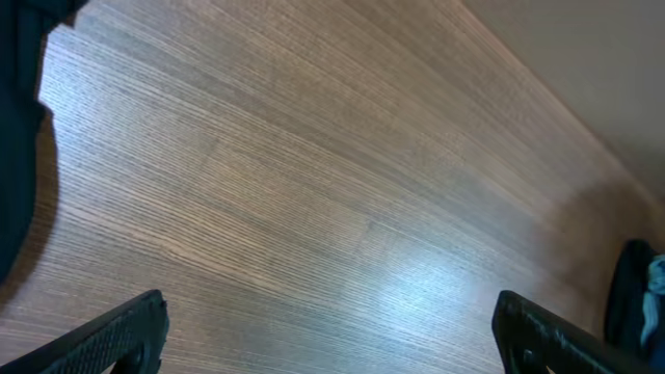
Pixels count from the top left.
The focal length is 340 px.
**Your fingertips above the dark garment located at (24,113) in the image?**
No.

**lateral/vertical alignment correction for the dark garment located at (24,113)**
Shift 0.193 m to the left and 0.022 m up.

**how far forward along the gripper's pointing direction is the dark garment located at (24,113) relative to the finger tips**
Roughly 0.137 m ahead of the tips.

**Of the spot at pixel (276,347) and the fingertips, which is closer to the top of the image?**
The fingertips are closer to the top edge than the spot at pixel (276,347).

